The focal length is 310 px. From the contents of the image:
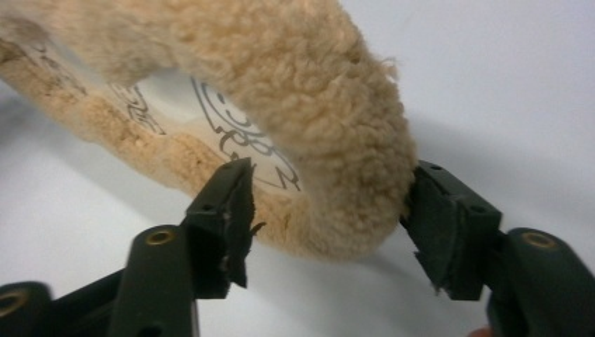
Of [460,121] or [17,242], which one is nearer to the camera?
[460,121]

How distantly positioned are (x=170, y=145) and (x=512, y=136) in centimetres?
18.7

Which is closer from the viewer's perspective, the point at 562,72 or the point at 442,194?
the point at 442,194

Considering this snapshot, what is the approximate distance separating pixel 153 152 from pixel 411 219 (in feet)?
0.498

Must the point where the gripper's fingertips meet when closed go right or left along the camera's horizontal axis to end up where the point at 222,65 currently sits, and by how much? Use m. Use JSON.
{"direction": "left", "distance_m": 0.025}

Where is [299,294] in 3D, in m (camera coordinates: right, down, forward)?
(0.001, 0.064, 0.154)

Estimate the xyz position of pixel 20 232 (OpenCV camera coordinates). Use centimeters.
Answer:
(-19.9, 4.6, 21.8)

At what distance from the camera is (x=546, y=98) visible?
166mm

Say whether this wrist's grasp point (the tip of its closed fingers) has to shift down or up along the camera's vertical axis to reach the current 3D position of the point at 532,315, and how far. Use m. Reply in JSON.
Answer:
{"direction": "down", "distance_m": 0.018}

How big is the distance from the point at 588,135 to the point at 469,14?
10.5 cm

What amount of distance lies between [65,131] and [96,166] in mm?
59

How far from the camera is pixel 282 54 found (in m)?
0.065

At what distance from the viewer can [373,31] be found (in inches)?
8.57

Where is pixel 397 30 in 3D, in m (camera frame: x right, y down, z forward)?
(0.071, -0.097, 0.213)

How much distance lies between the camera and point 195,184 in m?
0.166

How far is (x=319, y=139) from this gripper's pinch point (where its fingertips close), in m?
0.044

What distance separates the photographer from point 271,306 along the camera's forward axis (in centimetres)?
15.4

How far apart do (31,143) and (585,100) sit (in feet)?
1.289

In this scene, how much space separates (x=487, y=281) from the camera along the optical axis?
0.070m

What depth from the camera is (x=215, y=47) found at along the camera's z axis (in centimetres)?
6.4

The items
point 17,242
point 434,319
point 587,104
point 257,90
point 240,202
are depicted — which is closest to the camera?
point 257,90

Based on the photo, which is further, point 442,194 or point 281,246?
point 281,246

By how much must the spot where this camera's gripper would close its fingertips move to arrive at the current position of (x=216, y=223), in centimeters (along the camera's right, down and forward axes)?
(-2.8, 0.7, -4.0)

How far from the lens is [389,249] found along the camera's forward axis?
152mm

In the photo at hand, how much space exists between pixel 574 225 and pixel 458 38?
127mm

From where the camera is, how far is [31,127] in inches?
10.62

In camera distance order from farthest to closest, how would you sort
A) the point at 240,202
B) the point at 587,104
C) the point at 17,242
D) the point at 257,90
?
the point at 17,242 > the point at 587,104 > the point at 240,202 > the point at 257,90
